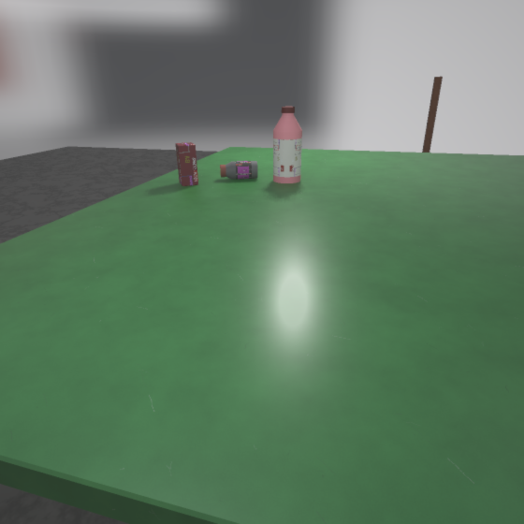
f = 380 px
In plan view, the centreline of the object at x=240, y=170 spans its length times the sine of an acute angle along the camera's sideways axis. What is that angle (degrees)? 82
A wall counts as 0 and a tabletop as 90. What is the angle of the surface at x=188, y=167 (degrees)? 0
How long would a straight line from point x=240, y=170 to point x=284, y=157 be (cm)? 11.6
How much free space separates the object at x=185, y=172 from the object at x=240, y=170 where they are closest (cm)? 6.0
